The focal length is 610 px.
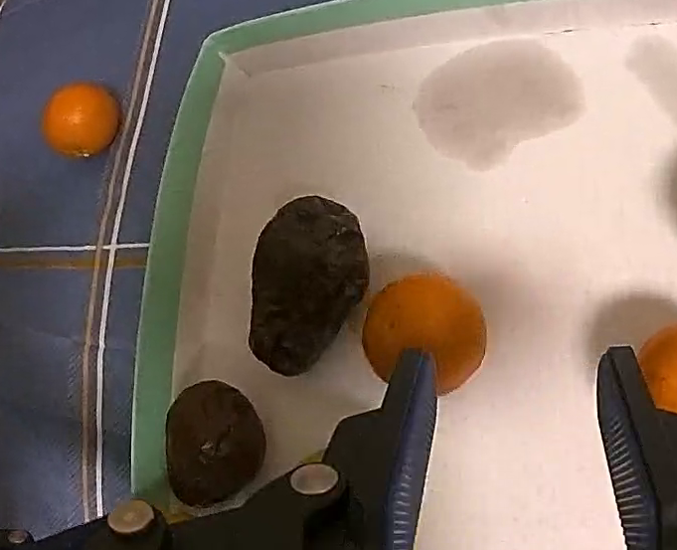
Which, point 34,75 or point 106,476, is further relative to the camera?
point 34,75

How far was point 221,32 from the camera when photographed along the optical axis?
229 mm

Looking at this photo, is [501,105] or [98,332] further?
[98,332]

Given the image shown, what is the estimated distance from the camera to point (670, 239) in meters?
0.166

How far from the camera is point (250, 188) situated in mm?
238

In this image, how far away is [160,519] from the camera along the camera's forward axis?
0.269ft

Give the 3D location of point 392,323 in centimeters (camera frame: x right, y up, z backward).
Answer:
(1.5, -1.3, -16.8)

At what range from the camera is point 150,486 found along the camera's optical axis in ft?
0.651

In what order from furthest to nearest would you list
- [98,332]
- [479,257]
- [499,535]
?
[98,332] → [479,257] → [499,535]

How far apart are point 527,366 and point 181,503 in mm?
131

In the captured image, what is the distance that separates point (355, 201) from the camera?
0.216 m

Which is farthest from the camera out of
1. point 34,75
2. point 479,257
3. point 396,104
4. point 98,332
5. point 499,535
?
point 34,75

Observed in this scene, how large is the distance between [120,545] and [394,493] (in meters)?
0.040

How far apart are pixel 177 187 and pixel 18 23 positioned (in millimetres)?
276

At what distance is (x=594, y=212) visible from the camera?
17.8cm

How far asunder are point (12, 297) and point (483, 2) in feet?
0.883

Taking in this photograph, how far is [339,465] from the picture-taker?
9.1 centimetres

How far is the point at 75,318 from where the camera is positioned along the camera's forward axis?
10.49 inches

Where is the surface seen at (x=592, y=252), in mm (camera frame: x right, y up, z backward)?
(77, 6, -176)

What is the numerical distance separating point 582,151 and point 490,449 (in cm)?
10.0

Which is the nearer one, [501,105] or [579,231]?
[579,231]

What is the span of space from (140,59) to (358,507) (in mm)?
276

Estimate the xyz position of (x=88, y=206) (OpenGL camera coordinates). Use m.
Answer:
(-0.124, 0.029, -0.281)
